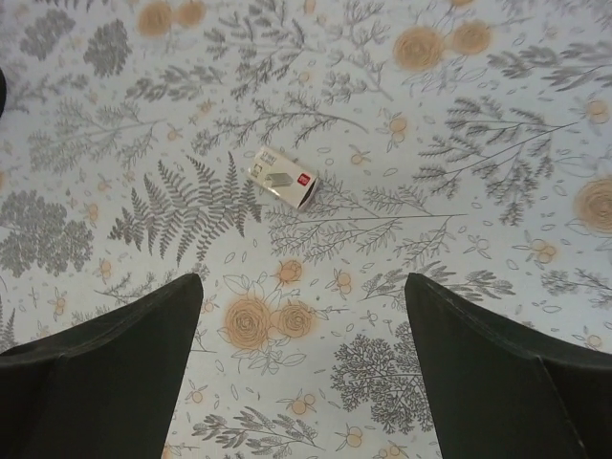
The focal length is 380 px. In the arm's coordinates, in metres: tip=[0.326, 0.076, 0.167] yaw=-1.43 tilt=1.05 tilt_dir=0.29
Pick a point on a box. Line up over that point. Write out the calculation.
Box: pixel (273, 171)
Where the gripper would land: (354, 288)
Error right in the picture ≈ -0.061 m
Error up in the picture ≈ 0.092 m
Picture right, in the arm's axes = (cos(yaw), sin(yaw)) = (cos(-1.43), sin(-1.43)) = (0.140, -0.990)
Picture up, in the arm's axes = (-sin(yaw), cos(yaw)) = (0.990, 0.140)
Move = error right × picture right + error up × picture up = -0.061 × (0.140, -0.990) + 0.092 × (0.990, 0.140) = (0.083, 0.073) m
Goal = tip + move = (0.326, 0.076) + (0.083, 0.073) = (0.409, 0.149) m
Distance to move = √(0.083² + 0.073²) = 0.111 m
Lined up already (within 0.02 m)? 0.111 ≥ 0.02, so no
